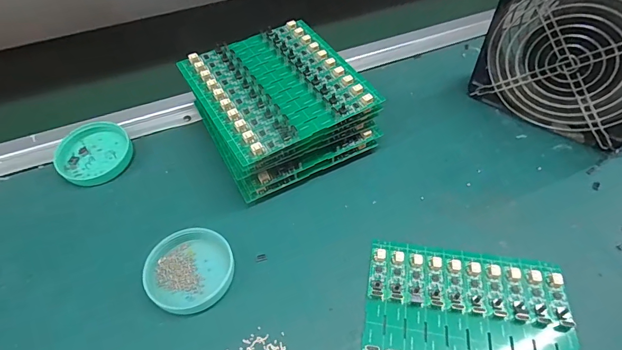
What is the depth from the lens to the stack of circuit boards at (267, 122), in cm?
36.2
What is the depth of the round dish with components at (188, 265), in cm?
29.1
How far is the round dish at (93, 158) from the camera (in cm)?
36.7
